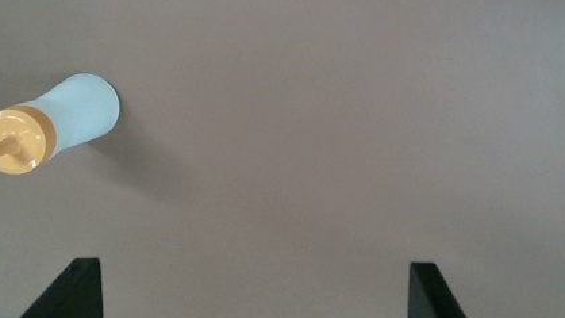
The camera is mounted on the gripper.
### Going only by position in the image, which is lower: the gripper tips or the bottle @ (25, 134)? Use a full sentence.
The gripper tips are lower in the image.

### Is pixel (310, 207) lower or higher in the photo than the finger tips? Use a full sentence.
Pixel (310, 207) is higher in the photo.

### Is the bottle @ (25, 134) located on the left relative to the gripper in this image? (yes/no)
yes

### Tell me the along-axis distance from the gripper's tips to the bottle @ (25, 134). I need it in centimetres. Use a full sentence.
Ignoring sideways offset, the bottle @ (25, 134) is ahead of the fingertips along the approach axis by 25 centimetres.

